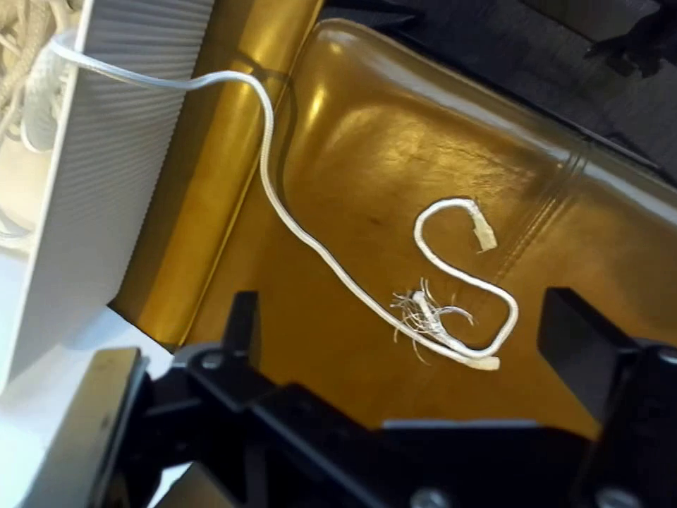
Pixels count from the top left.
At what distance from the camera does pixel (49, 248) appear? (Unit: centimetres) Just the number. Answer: 33
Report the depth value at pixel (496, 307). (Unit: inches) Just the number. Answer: 18
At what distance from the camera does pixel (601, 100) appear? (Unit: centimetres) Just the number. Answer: 86
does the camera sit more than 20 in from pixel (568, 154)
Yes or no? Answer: no
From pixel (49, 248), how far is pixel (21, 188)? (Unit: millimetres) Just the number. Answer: 217
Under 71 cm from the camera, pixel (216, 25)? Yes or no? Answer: yes
